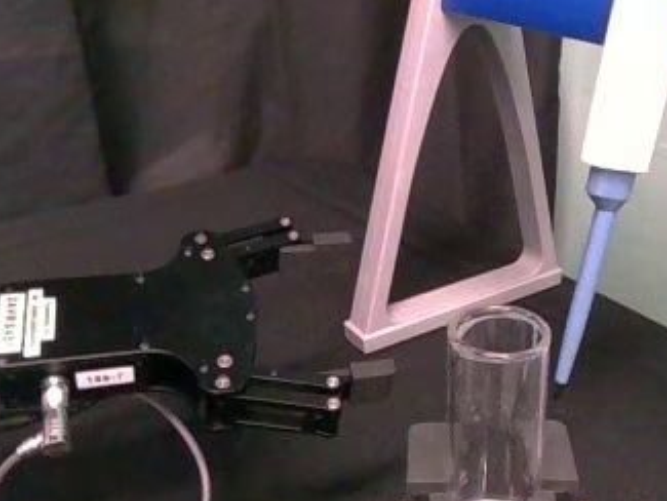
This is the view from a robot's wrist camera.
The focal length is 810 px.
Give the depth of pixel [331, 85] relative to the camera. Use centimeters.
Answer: It's roughly 82.6cm from the lens.
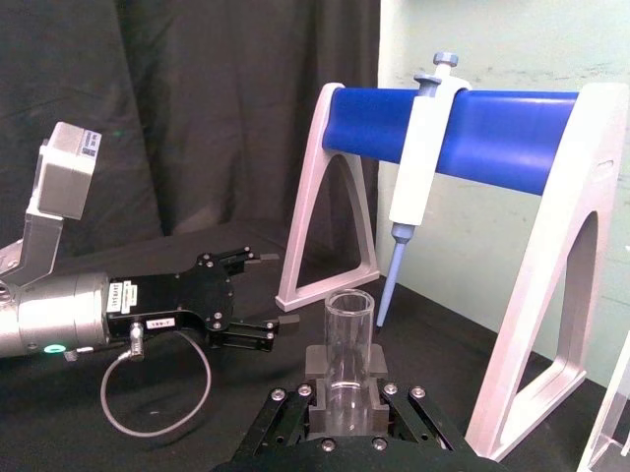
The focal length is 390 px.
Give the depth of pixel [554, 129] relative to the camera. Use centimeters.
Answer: It's roughly 25.5cm from the lens.
